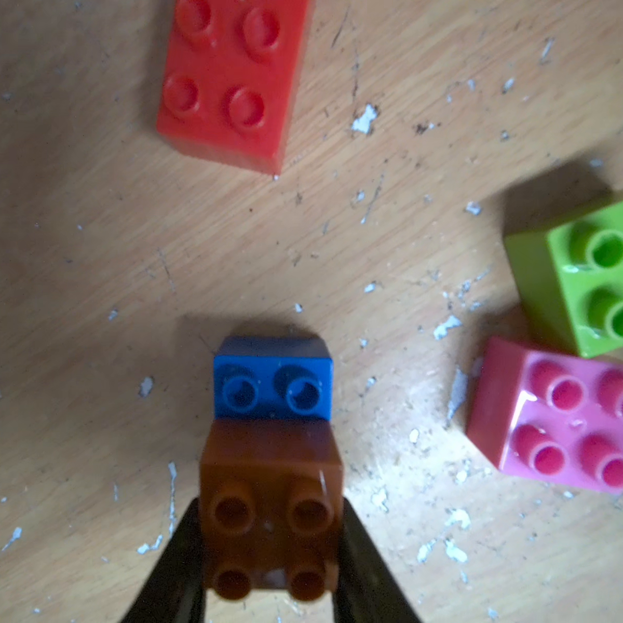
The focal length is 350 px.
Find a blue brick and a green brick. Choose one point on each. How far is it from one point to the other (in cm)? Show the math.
Blue brick: at (273, 375), depth: about 9.0 cm
Green brick: at (615, 278), depth: about 8.2 cm
Gap in the image plane: about 8.3 cm
Depth gap = 9.0 - 8.2 = 0.8 cm
Straight-line distance = sqrt(gap in the image plane^2 + depth gap^2) = sqrt(8.3^2 + 0.8^2) = 8.3 cm
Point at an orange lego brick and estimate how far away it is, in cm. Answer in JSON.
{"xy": [269, 465], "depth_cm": 7.5}
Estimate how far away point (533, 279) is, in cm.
9.3
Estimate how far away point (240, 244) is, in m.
0.106
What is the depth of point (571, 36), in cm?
9.2
